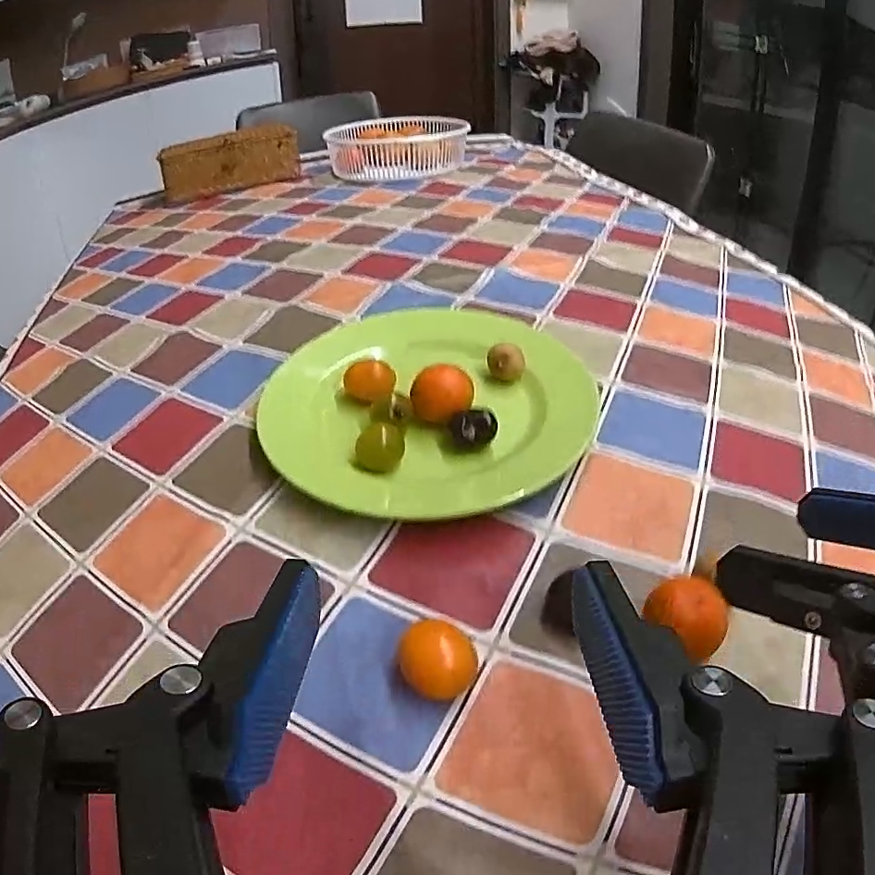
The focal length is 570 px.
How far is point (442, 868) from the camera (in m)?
0.162
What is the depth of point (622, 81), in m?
1.771
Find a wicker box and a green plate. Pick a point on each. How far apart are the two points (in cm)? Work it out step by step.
Wicker box: at (244, 155), depth ≈ 85.9 cm
Green plate: at (311, 427), depth ≈ 34.8 cm
Offset in the image plane ≈ 53.9 cm
Depth offset = 85.9 - 34.8 = 51.1 cm
Total distance = √(offset in the image plane² + depth offset²) = √(53.9² + 51.1²) = 74.3 cm
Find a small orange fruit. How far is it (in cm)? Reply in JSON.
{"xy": [439, 657], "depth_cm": 21.1}
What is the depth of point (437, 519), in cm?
27.6
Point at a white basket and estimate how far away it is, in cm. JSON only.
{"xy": [408, 155], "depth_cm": 86.4}
